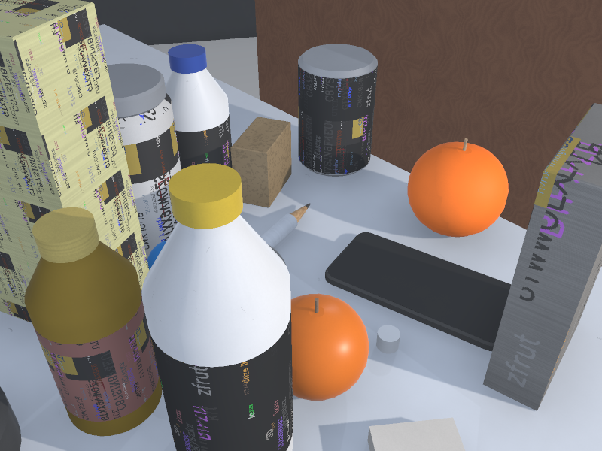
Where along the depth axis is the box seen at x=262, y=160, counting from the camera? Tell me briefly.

Around 20.7 in.

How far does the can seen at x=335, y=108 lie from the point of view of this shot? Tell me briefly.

Approximately 21.6 in.

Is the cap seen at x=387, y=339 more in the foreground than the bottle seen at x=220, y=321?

no

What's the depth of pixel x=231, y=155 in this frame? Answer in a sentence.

It's about 21.0 in away.

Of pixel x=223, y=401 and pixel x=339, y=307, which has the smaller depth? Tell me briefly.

Pixel x=223, y=401, by the look of it.

